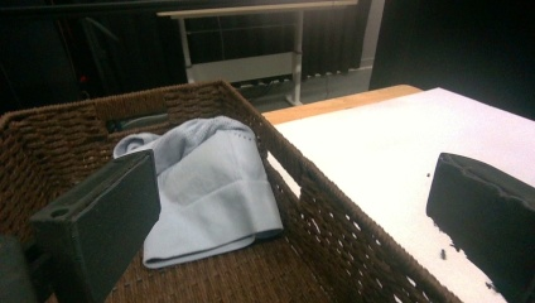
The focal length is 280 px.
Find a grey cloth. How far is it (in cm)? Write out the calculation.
Pixel: (220, 211)
Edges: (180, 127), (215, 253)
Apparent span = sqrt((215 - 180)^2 + (253 - 127)^2) = 131 px
Real span ≈ 14.8 cm
Depth = focal length * real span / apparent span = 280 * 14.8 / 131 = 31.6 cm
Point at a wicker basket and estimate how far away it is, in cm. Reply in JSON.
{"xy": [333, 260], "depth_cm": 21.9}
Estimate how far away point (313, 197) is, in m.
0.224
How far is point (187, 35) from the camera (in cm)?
168.3
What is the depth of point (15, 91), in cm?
118.9
